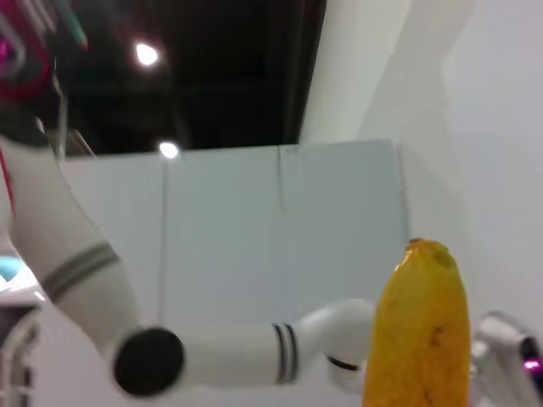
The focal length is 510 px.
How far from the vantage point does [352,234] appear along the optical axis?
1448 millimetres

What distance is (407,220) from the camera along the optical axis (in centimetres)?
145.5

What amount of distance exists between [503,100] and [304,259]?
73.5 cm

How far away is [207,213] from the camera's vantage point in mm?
1534

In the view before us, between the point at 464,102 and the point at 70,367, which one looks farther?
the point at 70,367

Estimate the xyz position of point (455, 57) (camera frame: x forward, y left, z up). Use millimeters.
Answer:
(1072, -368, 307)

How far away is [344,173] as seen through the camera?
1.50 metres

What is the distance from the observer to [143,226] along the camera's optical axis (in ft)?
5.06

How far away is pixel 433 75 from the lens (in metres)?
1.20

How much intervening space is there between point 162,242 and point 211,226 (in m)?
0.15

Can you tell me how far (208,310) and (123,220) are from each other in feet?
1.26

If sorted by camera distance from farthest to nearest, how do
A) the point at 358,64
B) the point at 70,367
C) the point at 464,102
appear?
the point at 358,64 → the point at 70,367 → the point at 464,102

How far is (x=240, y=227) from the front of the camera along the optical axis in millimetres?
1507

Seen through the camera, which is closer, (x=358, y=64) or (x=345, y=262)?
(x=345, y=262)

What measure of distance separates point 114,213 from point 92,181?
0.436 ft

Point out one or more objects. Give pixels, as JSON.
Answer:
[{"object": "banana", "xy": [417, 330]}]

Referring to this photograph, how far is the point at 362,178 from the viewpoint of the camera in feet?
4.88

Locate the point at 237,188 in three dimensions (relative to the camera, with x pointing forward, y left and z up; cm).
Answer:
(154.3, 11.9, 5.0)
